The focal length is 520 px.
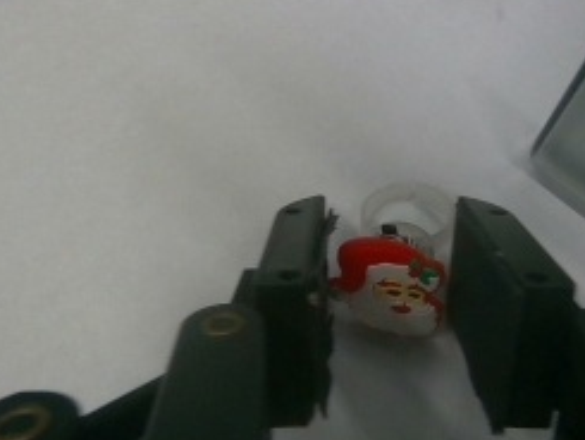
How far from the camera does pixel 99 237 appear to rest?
12.0cm

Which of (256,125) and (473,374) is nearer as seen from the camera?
(473,374)

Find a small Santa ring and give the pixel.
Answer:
(392,280)

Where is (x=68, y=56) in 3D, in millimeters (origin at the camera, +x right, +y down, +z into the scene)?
(-59, -43, 142)

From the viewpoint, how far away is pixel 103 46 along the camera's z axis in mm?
142

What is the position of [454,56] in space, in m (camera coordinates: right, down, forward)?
(0.043, -0.044, 0.134)

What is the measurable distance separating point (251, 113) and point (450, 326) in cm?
6.9

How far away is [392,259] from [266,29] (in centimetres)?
8.8

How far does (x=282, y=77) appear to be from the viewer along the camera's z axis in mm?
135

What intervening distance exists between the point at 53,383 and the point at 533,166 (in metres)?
0.115

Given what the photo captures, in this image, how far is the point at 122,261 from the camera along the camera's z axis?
117mm

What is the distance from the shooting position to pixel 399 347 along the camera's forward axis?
105 millimetres

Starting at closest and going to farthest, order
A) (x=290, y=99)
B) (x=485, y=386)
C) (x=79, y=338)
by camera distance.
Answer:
(x=485, y=386), (x=79, y=338), (x=290, y=99)

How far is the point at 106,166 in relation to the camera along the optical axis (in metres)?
0.127

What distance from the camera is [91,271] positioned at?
4.60 inches

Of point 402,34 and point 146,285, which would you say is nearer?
point 146,285

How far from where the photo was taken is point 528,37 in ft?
0.444

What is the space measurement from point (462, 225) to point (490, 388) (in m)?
0.026
